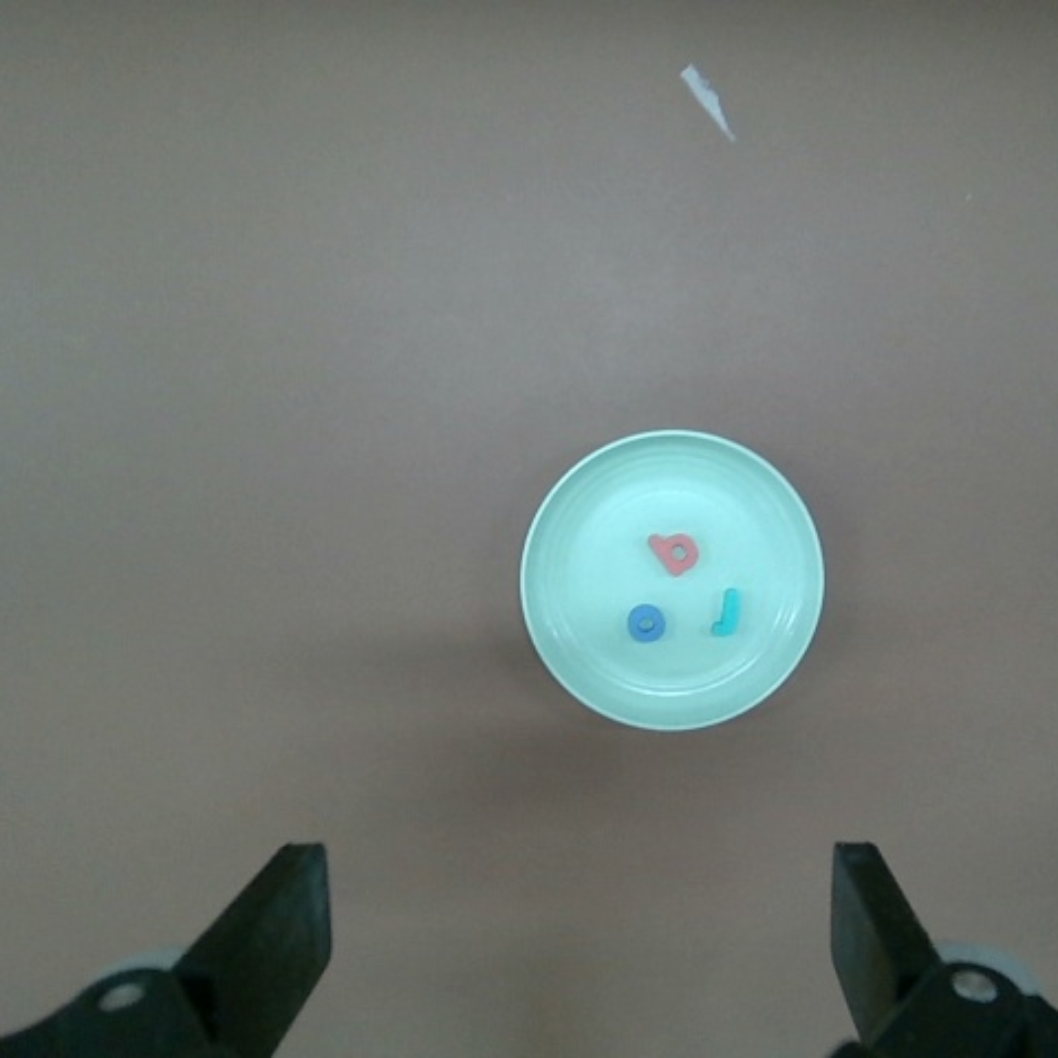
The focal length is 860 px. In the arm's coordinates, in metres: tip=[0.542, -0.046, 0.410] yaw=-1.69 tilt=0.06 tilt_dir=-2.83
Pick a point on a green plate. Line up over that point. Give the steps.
Green plate: pixel (589, 554)
Where the gripper would land: (607, 545)
Gap right in the image ≈ -0.012 m
Gap up in the image ≈ -0.006 m
Image right, in the arm's axes = (cos(yaw), sin(yaw)) = (cos(-1.69), sin(-1.69)) = (-0.119, -0.993)
Image up, in the arm's axes = (-sin(yaw), cos(yaw)) = (0.993, -0.119)
Move = gap right × image right + gap up × image up = -0.012 × (-0.119, -0.993) + (-0.006) × (0.993, -0.119) = (-0.005, 0.013) m
Target = tip + move = (0.542, -0.046) + (-0.005, 0.013) = (0.537, -0.033) m
Length of the move = √((-0.005)² + 0.013²) = 0.014 m
Lined up to begin with (within 0.02 m)? 0.014 < 0.02, so yes
